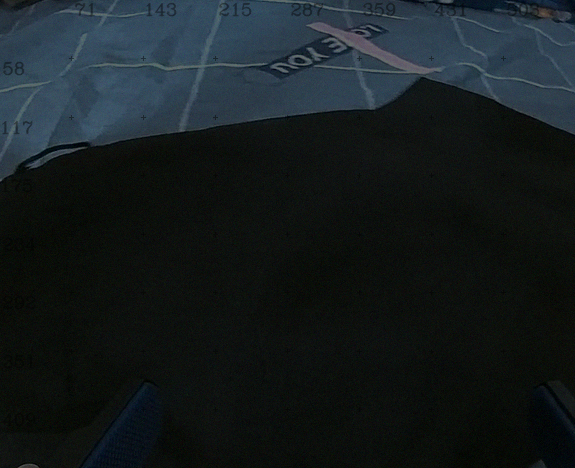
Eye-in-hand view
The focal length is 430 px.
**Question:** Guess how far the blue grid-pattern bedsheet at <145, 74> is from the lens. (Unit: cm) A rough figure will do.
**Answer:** 30 cm

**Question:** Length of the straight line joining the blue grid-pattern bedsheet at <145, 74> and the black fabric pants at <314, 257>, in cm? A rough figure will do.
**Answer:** 22 cm

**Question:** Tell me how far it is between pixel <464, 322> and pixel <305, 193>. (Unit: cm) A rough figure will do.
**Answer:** 10 cm

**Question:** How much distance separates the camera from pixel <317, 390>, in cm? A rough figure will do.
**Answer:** 15 cm

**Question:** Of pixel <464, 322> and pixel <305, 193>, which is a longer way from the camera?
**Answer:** Pixel <305, 193>

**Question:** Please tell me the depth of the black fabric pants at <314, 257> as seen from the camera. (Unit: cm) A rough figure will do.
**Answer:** 19 cm

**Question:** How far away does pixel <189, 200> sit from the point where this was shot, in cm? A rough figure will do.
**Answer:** 20 cm

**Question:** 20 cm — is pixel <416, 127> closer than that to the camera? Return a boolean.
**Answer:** False

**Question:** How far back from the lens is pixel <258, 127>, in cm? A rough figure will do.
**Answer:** 23 cm

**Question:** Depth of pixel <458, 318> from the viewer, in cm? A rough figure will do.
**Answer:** 18 cm

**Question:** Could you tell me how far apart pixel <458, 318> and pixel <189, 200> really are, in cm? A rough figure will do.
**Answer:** 13 cm

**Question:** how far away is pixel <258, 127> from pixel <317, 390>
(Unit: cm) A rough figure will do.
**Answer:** 14 cm

